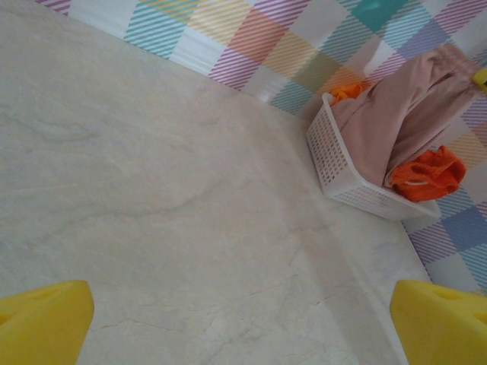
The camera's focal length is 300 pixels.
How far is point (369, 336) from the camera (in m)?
0.488
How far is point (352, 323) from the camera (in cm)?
48.1
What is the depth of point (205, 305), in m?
0.350
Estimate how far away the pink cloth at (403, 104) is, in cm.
55.6
